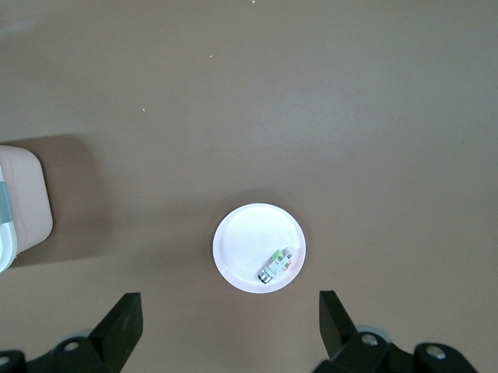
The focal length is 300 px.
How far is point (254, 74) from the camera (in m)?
0.576
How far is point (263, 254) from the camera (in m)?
0.607
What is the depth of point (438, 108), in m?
0.574
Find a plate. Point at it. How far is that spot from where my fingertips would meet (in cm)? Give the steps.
Where the fingertips would meet: at (231, 297), depth ~ 16.4 cm
Plate: at (257, 229), depth ~ 60.2 cm
Ahead = object depth - fingertip depth = 60.2 - 16.4 = 43.8 cm
Right of the fingertips ~ 2.3 cm
Down from the fingertips ~ 2.4 cm
Straight-line distance = sqrt(ahead**2 + right**2 + down**2) = sqrt(43.8**2 + 2.3**2 + 2.4**2) = 43.9 cm
